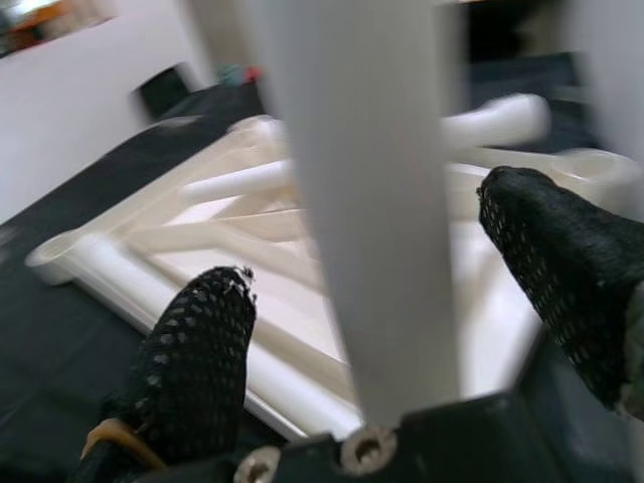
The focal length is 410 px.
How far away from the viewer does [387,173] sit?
0.266 feet

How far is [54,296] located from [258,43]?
0.32 meters

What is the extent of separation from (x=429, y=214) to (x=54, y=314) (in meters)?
0.31

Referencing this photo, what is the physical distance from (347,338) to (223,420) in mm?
38

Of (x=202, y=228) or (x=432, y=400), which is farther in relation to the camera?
(x=202, y=228)

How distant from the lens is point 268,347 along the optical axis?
23.9 cm

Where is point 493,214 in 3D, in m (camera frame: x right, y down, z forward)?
(0.039, -0.005, 0.094)

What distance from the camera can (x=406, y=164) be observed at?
3.21 inches

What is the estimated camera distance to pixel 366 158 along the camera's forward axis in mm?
80

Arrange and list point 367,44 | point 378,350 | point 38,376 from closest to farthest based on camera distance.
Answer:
1. point 367,44
2. point 378,350
3. point 38,376

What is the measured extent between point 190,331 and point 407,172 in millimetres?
52

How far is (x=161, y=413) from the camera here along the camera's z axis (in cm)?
6.4

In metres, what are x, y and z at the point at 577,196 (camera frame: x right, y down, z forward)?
(0.051, -0.008, 0.082)

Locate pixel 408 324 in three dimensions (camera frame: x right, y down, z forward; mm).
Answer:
(20, 21, 96)

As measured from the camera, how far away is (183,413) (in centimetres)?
6.7

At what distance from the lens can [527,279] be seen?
82mm

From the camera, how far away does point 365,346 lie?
0.329 ft

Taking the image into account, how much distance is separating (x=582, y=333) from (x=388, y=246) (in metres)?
0.04

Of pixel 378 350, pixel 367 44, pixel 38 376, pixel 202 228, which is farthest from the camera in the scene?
pixel 202 228

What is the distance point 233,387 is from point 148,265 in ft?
0.83

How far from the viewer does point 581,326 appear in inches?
2.67

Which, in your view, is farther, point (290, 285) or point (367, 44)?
point (290, 285)

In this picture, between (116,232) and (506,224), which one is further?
(116,232)
